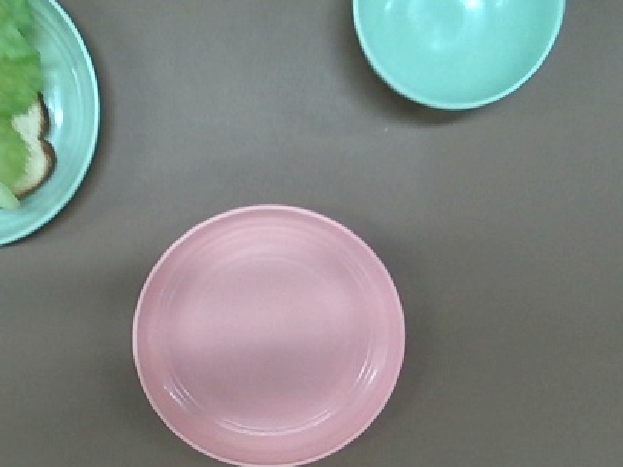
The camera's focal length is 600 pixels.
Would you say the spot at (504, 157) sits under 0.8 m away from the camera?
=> Yes.
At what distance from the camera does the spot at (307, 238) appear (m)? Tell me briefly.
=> Approximately 0.442 m.
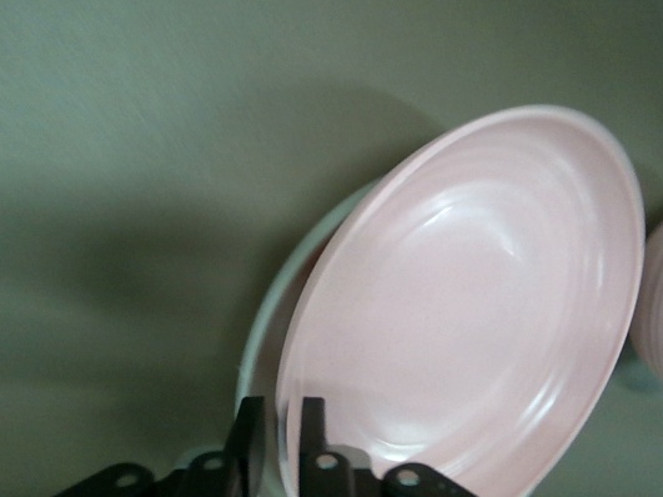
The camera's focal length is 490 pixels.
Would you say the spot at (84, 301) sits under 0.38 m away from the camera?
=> Yes.
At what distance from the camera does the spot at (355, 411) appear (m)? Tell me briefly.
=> Approximately 0.195 m.
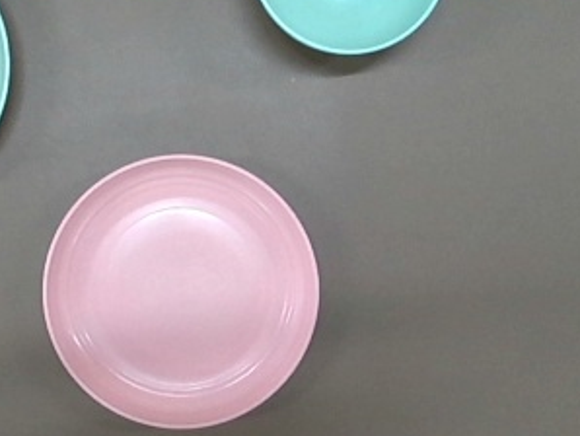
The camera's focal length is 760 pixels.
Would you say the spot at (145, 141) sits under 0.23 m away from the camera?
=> No.
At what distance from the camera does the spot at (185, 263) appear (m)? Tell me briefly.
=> Approximately 0.559 m.
